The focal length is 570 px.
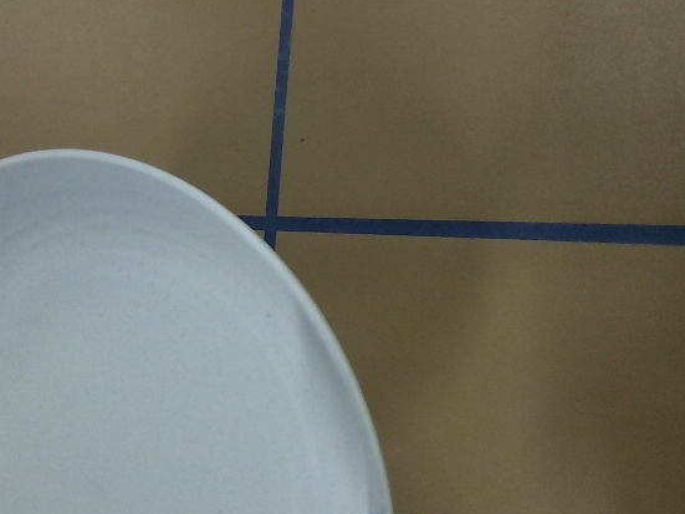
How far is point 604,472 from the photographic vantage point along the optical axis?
29.9 cm

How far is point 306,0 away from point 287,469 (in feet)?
1.05

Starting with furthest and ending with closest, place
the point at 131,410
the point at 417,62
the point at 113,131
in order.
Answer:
the point at 113,131 > the point at 417,62 > the point at 131,410

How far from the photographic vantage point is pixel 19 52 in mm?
534

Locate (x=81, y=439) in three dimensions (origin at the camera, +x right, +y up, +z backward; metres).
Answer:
(-0.091, -0.064, -0.201)

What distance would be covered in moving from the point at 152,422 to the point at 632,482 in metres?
0.24

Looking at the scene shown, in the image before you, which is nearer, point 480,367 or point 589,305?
point 589,305

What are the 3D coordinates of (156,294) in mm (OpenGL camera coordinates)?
(-62, -12, -191)

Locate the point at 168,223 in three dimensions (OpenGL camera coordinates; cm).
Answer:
(-5.7, 1.1, -18.6)

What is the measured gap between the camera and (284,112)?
0.40m

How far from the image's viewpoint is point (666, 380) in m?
0.29

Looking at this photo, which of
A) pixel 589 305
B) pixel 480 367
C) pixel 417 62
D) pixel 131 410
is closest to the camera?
pixel 131 410

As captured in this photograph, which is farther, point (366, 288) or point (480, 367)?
point (366, 288)

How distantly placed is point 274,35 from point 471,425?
289 mm

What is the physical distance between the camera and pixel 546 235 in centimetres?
31.7

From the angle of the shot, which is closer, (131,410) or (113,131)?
(131,410)

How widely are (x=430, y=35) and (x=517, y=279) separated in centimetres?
15.8

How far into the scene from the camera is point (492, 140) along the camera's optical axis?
33.2 cm

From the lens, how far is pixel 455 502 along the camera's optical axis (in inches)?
13.07

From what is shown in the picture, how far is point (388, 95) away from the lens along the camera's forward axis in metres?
0.36

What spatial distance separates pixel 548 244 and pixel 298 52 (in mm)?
211

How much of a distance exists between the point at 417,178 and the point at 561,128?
0.283 feet

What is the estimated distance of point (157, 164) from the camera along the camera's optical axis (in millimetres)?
448
